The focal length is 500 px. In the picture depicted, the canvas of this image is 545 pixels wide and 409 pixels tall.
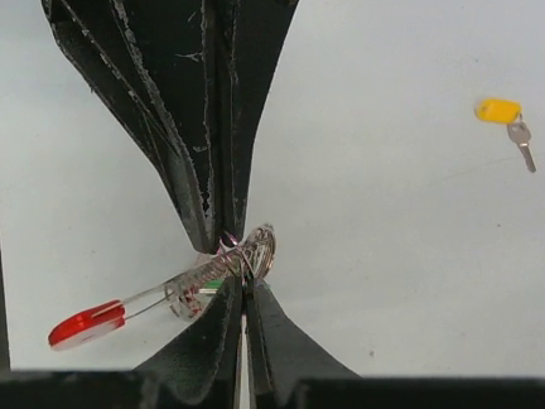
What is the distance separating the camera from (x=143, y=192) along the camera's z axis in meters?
0.357

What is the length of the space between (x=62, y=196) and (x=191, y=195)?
23.3 centimetres

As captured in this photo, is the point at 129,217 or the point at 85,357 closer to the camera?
the point at 85,357

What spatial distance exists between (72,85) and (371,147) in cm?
25.1

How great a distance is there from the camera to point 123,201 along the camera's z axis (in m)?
0.349

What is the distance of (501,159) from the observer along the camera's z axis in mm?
489

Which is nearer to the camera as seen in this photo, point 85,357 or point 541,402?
point 541,402

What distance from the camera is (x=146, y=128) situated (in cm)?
14.3

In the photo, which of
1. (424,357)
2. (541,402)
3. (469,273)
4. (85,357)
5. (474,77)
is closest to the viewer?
(541,402)

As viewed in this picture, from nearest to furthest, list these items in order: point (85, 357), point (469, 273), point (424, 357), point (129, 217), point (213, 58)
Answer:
point (213, 58), point (85, 357), point (129, 217), point (424, 357), point (469, 273)

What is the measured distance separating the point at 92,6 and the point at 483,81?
47.8cm

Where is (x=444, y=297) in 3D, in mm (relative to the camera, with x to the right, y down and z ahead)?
(143, 77, 413)

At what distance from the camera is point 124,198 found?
0.350 meters

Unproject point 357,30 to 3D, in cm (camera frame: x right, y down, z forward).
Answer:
(8.0, -16.4, 48.2)

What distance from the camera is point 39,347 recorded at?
298 mm

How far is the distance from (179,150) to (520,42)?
21.48 inches

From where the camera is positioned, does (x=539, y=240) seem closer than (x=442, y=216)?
No

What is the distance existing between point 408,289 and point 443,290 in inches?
1.35

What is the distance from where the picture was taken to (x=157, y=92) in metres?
0.109

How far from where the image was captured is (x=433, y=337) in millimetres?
396

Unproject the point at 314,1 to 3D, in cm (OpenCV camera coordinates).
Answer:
(3.9, -19.0, 47.6)

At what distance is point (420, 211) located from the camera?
0.435m

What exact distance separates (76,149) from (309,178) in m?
0.182
